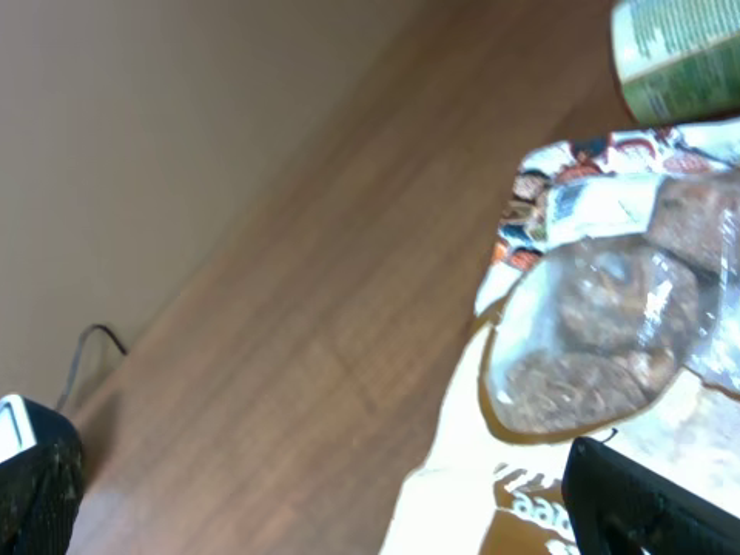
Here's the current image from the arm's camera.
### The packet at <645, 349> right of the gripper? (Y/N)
Y.

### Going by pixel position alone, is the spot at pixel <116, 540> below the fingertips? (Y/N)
Y.

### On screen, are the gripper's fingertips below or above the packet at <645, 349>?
Below.

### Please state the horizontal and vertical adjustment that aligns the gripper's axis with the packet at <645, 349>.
Right: 12.6cm / down: 3.6cm.

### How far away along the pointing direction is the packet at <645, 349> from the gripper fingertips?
About 9.5cm.

